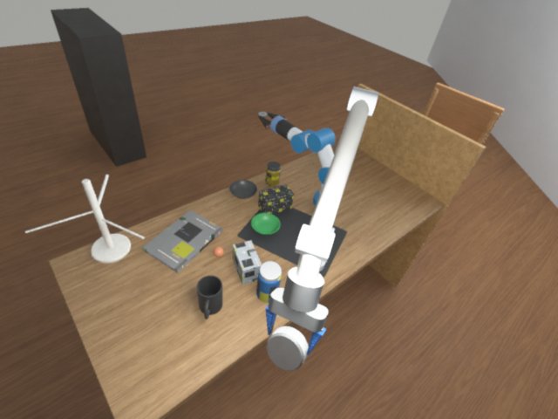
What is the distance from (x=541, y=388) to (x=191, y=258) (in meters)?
1.800

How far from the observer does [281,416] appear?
1.388 metres

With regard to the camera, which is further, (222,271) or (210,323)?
(222,271)

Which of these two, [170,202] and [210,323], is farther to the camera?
[170,202]

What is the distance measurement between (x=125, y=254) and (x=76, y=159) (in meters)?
1.791

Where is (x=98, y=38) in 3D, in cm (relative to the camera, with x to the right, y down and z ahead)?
(-104.6, -99.0, 189.7)

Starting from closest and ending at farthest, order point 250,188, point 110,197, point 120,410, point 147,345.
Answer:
point 120,410
point 147,345
point 250,188
point 110,197

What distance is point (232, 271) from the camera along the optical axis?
1.093 m

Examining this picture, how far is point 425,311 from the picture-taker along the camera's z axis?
1839mm

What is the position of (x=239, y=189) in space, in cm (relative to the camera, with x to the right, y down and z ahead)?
(-16.9, -8.4, 139.1)

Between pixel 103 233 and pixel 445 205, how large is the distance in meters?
1.392

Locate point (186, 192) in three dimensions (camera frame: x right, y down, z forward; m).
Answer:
(-0.663, -0.121, 2.332)

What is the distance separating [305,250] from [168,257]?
0.654 m

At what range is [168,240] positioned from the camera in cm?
114.3

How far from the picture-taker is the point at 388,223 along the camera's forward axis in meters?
1.349

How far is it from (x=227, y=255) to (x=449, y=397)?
126.3 cm

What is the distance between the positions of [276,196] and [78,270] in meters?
0.711

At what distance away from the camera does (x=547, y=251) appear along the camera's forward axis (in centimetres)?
229.4

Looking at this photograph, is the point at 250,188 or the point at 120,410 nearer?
the point at 120,410

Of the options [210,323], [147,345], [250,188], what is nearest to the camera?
[147,345]

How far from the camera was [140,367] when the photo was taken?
33.42 inches

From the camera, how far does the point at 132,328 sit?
0.920 meters

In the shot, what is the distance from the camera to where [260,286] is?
3.204 feet
